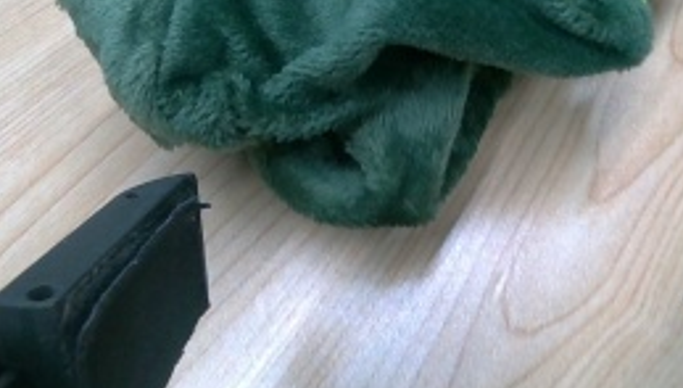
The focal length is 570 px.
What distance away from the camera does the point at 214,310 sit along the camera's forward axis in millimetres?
152

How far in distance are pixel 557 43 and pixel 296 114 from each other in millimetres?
60

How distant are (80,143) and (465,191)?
0.380 feet

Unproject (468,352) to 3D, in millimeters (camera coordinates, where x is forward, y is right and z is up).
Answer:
(139, 31, -38)

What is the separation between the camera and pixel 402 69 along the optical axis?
13.2cm

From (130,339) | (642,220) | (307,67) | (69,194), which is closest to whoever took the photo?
(130,339)

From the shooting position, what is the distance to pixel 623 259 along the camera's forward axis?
14.3 cm

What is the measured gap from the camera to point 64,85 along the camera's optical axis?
0.189 metres

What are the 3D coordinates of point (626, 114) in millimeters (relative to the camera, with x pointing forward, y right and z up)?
(159, 83, 23)

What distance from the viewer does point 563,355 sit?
0.445 ft

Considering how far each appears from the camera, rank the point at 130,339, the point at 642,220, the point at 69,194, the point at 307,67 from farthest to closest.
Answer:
the point at 69,194
the point at 642,220
the point at 307,67
the point at 130,339

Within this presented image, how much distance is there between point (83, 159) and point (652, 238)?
16.3 cm

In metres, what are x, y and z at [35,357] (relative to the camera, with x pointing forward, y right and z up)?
(0.063, -0.032, -0.017)

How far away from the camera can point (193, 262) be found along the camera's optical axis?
9.5 centimetres

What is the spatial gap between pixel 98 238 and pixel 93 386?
0.058ft

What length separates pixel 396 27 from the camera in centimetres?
11.7

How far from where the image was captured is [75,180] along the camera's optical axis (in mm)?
174

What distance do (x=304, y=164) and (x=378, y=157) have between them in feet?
0.067

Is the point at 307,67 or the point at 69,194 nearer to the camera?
the point at 307,67

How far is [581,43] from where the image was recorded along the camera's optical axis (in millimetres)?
123

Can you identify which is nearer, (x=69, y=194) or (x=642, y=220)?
(x=642, y=220)

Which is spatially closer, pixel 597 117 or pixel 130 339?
pixel 130 339

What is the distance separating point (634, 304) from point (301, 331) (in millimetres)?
83
